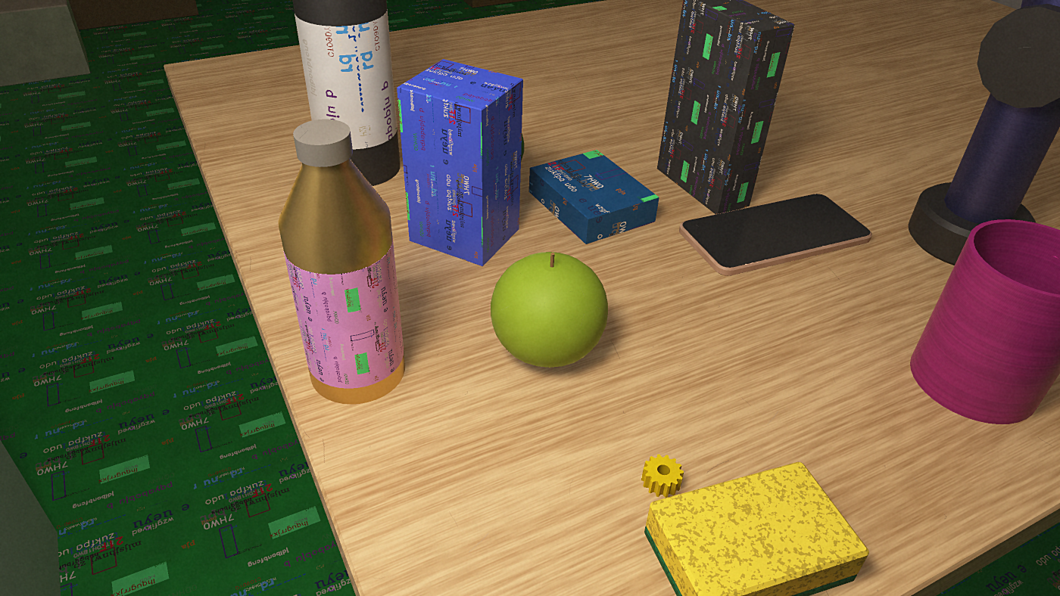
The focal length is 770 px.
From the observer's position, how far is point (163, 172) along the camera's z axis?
2143mm

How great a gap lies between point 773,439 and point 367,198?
0.963ft

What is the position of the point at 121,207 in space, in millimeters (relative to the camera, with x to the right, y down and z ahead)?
(-1059, -235, 1999)

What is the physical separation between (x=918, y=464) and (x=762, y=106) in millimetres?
311

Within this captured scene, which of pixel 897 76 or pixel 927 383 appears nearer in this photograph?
pixel 927 383

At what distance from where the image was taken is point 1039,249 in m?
0.509

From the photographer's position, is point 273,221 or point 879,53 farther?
point 879,53

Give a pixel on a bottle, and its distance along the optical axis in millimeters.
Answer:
(341, 270), 437 millimeters

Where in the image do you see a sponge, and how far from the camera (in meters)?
(755, 537), 0.405 meters

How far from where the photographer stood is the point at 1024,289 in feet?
1.474

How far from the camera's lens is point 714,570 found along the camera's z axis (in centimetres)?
38.9

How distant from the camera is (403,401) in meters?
0.508

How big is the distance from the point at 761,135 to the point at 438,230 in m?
0.287

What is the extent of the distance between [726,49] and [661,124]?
210mm

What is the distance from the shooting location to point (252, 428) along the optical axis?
56.75 inches

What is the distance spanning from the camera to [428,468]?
1.532ft

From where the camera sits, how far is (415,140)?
0.583 m

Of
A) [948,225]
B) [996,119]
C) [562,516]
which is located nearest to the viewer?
[562,516]

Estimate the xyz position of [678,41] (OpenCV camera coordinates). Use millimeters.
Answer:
(130, -224, 674)
